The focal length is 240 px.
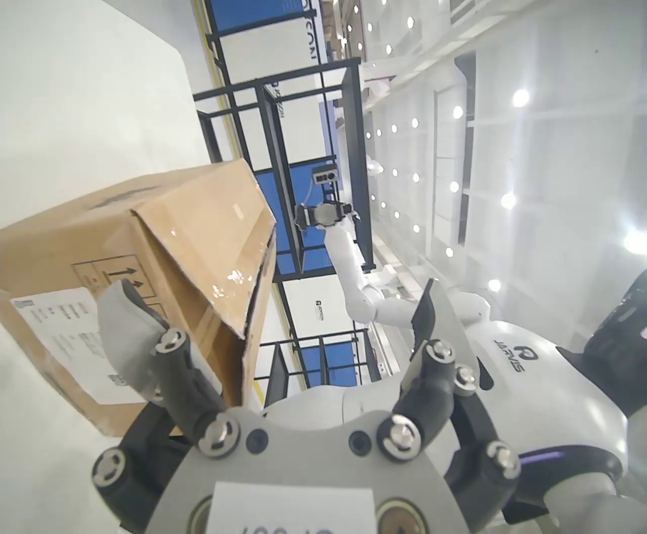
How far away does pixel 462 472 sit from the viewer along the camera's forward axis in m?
0.06

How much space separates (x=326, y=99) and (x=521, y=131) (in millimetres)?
3763

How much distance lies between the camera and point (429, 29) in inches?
168.97

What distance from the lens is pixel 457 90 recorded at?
15.452ft

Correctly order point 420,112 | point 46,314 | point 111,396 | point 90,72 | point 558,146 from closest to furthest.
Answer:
1. point 46,314
2. point 111,396
3. point 90,72
4. point 558,146
5. point 420,112

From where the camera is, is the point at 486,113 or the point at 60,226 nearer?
the point at 60,226

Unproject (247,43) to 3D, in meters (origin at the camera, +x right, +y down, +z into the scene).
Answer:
(-0.624, -2.316, 2.332)

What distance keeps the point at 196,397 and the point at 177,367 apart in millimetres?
11

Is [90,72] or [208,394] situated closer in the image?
[208,394]

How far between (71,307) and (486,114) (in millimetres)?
6343

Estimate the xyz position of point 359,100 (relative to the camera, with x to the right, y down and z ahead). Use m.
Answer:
(0.179, -0.606, 0.837)

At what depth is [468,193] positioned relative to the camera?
520.8cm

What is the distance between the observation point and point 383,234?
23.053 feet

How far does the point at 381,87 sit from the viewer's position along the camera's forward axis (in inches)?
211.13

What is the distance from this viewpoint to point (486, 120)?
4.45 metres

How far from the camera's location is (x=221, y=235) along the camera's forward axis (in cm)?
22.4

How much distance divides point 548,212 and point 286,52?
461.9 centimetres

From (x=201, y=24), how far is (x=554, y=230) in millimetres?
5621

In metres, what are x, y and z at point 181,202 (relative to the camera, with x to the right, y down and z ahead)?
(-0.096, -0.052, 0.179)

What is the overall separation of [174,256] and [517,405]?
47.3 cm

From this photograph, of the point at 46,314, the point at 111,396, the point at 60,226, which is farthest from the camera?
the point at 111,396

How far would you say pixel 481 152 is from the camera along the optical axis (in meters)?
4.74

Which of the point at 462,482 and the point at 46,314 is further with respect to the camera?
the point at 46,314
